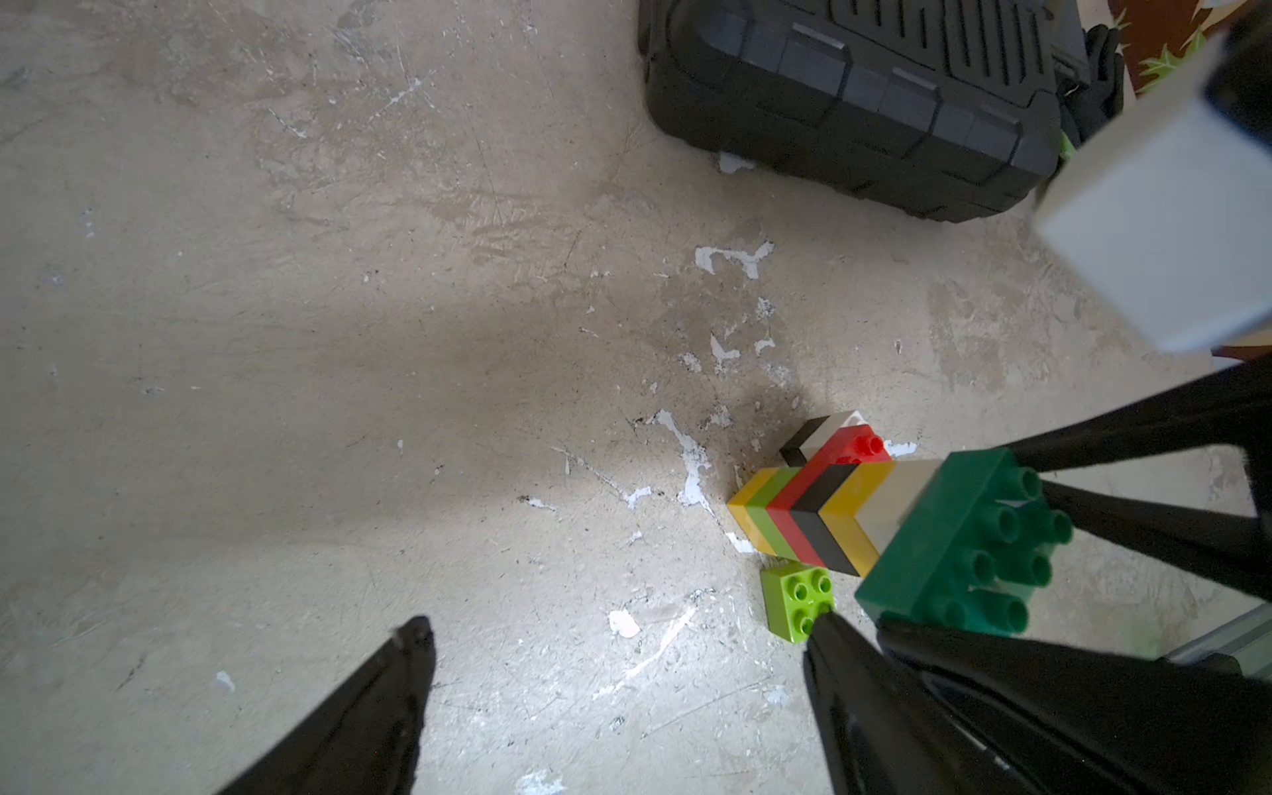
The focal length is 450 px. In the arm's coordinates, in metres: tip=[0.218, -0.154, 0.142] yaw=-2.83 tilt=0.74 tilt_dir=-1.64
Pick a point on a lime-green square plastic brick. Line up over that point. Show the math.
Lime-green square plastic brick: at (797, 586)
Going straight down, the gripper lands at: (543, 557)
Gap right in the image ≈ 0.130 m
Gap up in the image ≈ -0.017 m
Image right, in the arm's axes = (cos(yaw), sin(yaw)) = (cos(-2.83), sin(-2.83)) = (-0.952, -0.307)
Image up, in the arm's axes = (-sin(yaw), cos(yaw)) = (0.307, -0.952)
Move = gap right × image right + gap up × image up = 0.130 × (-0.952, -0.307) + (-0.017) × (0.307, -0.952) = (-0.129, -0.024) m
New position = tip + move = (0.218, -0.154) + (-0.129, -0.024) = (0.089, -0.178) m
Distance to move = √((-0.129)² + (-0.024)²) = 0.131 m
Lined up to begin with (within 0.02 m)? 0.131 ≥ 0.02, so no
